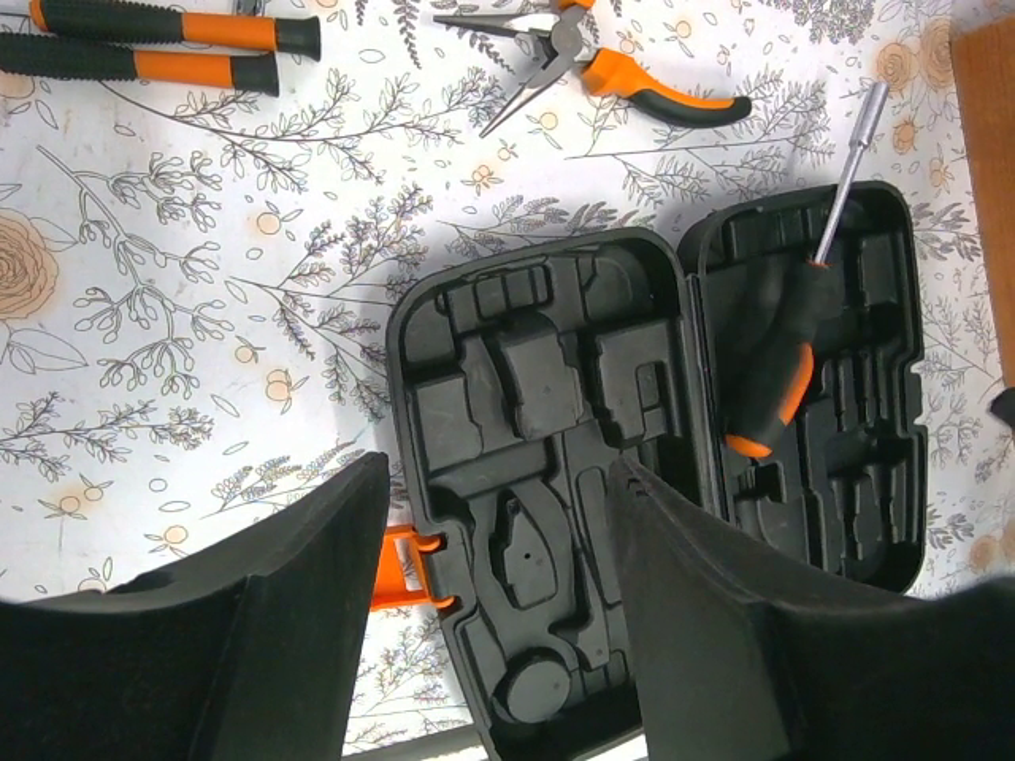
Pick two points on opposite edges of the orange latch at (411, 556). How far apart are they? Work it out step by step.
True size ≈ 3.6 cm
Edges: (410, 526), (413, 604)
Size in the image = √((413 − 410)² + (604 − 526)²) = 78 px
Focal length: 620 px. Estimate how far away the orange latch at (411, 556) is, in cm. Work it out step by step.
Distance from the camera = focal length × true size / size in the image = 620 × 3.6 / 78 = 28.6 cm
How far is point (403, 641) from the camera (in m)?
0.299
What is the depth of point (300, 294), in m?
0.259
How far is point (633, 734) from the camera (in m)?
0.324
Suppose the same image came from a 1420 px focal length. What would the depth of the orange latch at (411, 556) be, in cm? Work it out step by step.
Distance from the camera = focal length × true size / size in the image = 1420 × 3.6 / 78 = 65.5 cm
